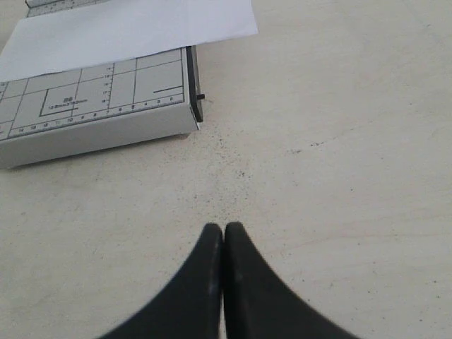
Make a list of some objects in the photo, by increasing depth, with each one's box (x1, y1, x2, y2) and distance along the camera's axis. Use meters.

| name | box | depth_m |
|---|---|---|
| gray paper cutter | [0, 0, 203, 168] | 0.275 |
| white paper sheet | [0, 0, 257, 82] | 0.331 |

